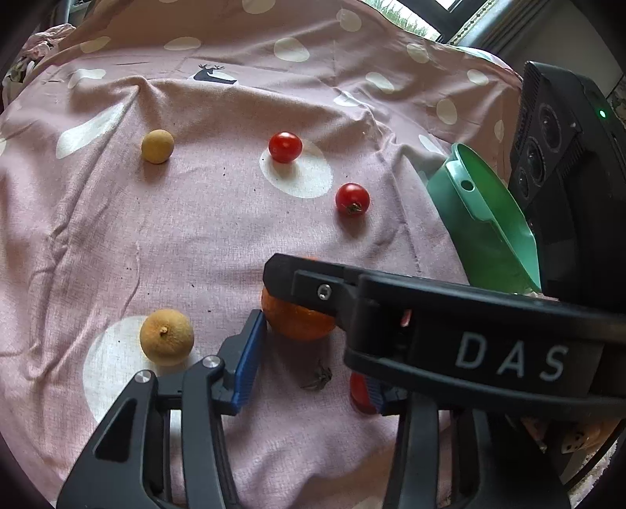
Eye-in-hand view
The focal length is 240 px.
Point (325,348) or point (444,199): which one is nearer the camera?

Should be point (325,348).

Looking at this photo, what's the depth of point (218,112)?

17.3 cm from the camera.

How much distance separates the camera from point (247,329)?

The depth is 9.7 cm.

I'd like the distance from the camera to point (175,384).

Its depth is about 6.5 cm.

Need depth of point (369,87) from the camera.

36.8 cm.

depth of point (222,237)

14.1 cm or so.

